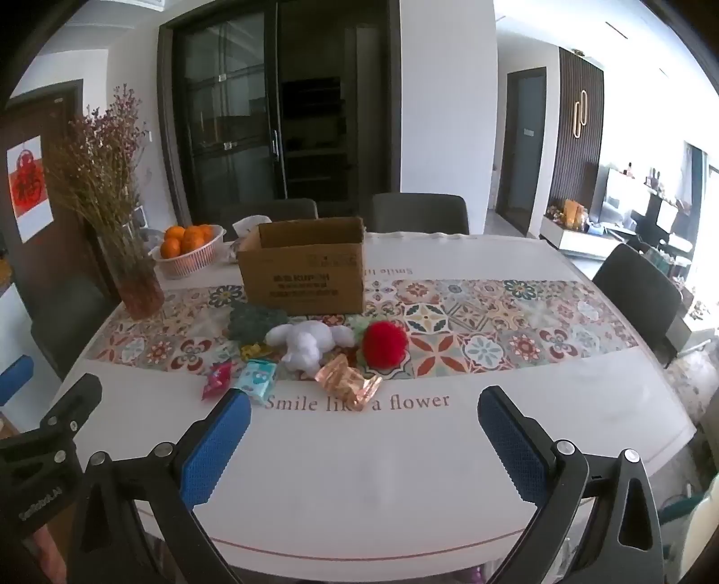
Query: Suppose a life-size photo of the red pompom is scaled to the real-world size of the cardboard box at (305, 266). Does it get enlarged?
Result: yes
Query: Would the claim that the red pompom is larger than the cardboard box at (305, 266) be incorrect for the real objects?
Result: yes
